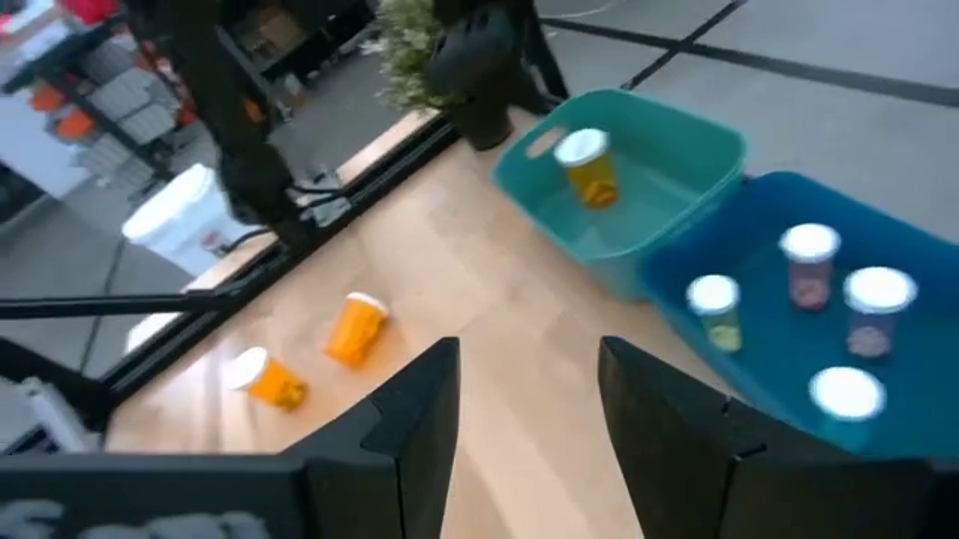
How far off is the white cap at (880,286) from the hand's fingertips?

From the end effector fingertips to the white cap at (880,286) it is 9.6 inches.

If the gripper moves 10 inches in the direction it points, is it still short of the teal bin at (678,151), or not?

Yes.

How far to the side of the end effector does the teal bin at (678,151) lie?

I need to move sideways to line up with the teal bin at (678,151), and the move is 6.3 inches right.

